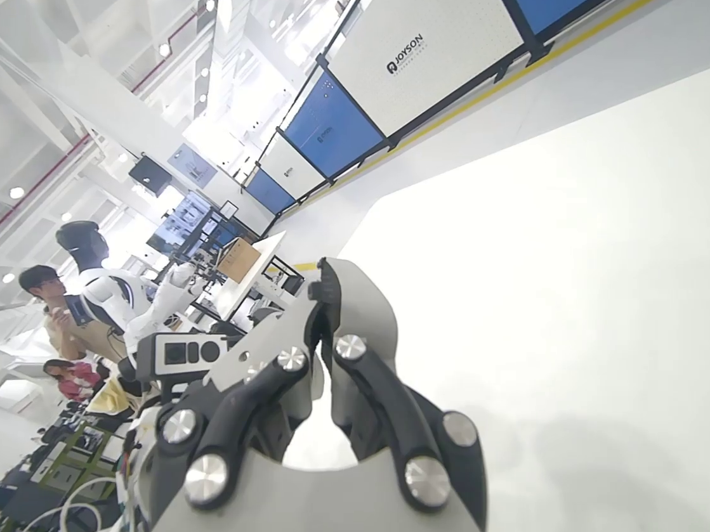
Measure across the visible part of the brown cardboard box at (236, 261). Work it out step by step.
True size ≈ 23.2 cm
Endpoints: (227, 276), (248, 243)
Size in the image = √((248 - 227)² + (276 - 243)²) = 39 px
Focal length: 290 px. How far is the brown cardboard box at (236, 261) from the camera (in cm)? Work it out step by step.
Depth = focal length × true size / size in the image = 290 × 23.2 / 39 = 172.5 cm
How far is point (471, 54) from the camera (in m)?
1.975
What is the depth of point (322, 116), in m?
3.107
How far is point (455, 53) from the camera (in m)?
2.009
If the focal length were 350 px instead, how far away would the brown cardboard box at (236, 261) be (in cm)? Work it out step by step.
Depth = focal length × true size / size in the image = 350 × 23.2 / 39 = 208.2 cm
